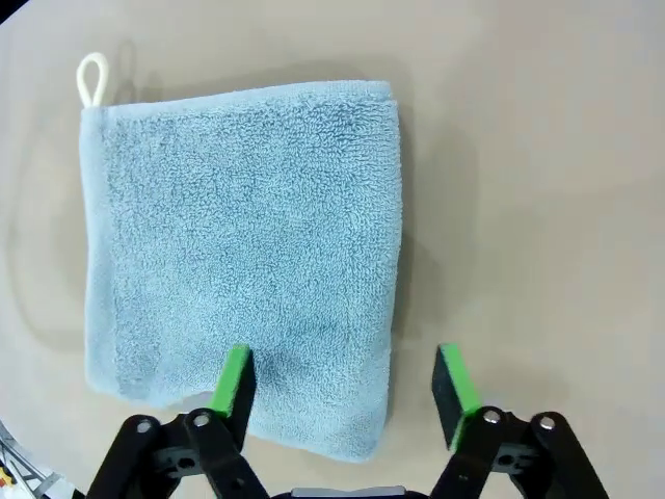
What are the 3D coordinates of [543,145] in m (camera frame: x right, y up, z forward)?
(0.084, 0.045, 0.130)

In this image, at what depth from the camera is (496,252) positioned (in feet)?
0.487

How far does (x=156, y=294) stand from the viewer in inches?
7.20

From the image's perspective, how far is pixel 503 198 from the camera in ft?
0.464

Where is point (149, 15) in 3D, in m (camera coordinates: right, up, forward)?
(-0.101, 0.133, 0.158)

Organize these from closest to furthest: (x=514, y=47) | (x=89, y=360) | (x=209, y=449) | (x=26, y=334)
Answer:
(x=209, y=449)
(x=514, y=47)
(x=89, y=360)
(x=26, y=334)

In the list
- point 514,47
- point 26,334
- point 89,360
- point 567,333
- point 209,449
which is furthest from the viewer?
point 26,334

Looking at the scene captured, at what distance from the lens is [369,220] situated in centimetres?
14.0

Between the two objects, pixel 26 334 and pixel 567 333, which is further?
pixel 26 334

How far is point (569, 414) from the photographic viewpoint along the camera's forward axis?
0.522 ft

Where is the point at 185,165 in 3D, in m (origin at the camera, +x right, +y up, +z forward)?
(-0.067, 0.042, 0.159)

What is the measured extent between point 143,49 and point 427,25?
146 millimetres

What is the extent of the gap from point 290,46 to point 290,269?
0.098 metres

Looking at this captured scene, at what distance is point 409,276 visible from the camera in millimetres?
163

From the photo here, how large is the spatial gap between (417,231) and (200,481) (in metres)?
0.273

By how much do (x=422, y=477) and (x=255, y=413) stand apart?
0.363 feet

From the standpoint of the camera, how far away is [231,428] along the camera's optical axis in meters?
0.103

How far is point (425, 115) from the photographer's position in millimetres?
141

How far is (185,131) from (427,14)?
0.115 m

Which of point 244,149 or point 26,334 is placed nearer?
point 244,149

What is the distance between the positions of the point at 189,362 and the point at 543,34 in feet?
0.734

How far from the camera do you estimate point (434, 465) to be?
0.191 metres

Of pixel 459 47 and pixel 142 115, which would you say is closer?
pixel 459 47
